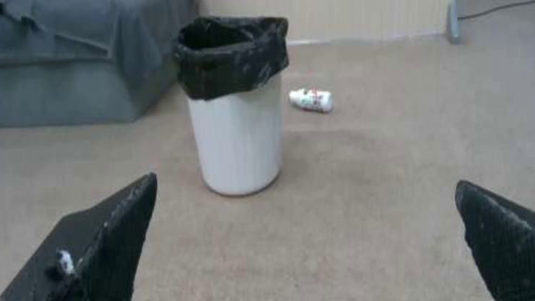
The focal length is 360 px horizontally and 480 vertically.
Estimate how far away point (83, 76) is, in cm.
113.8
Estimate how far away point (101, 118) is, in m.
1.193
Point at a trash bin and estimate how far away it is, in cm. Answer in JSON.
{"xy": [232, 59], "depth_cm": 67.2}
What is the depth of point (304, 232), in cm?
69.2
